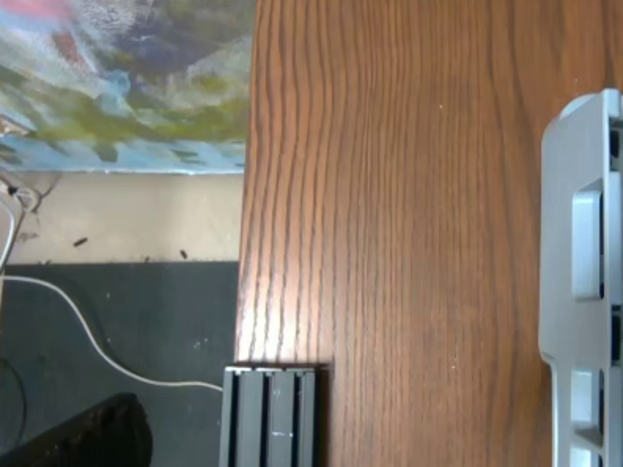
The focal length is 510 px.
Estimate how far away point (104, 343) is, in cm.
127.0
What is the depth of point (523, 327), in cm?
34.2
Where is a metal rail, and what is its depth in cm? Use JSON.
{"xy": [269, 442], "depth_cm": 32.0}
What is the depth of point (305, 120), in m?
0.373
